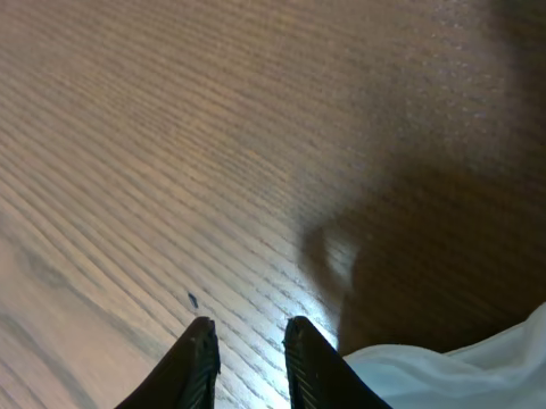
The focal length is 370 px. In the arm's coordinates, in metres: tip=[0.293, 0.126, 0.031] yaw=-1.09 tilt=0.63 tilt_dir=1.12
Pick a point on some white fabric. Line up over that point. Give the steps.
White fabric: at (540, 367)
Going straight down, the gripper lands at: (295, 302)
Gap right in the picture ≈ 0.071 m
Gap up in the picture ≈ -0.010 m
Picture right, in the arm's axes = (cos(yaw), sin(yaw)) = (cos(-1.09), sin(-1.09)) = (0.462, -0.887)
Picture up, in the arm's axes = (-sin(yaw), cos(yaw)) = (0.887, 0.462)
Move = gap right × picture right + gap up × picture up = 0.071 × (0.462, -0.887) + (-0.010) × (0.887, 0.462) = (0.024, -0.068) m
Target = tip + move = (0.293, 0.126) + (0.024, -0.068) = (0.317, 0.058) m
Length of the move = √(0.024² + (-0.068)²) = 0.072 m
Lined up before the move (within 0.02 m)? 0.072 ≥ 0.02, so no
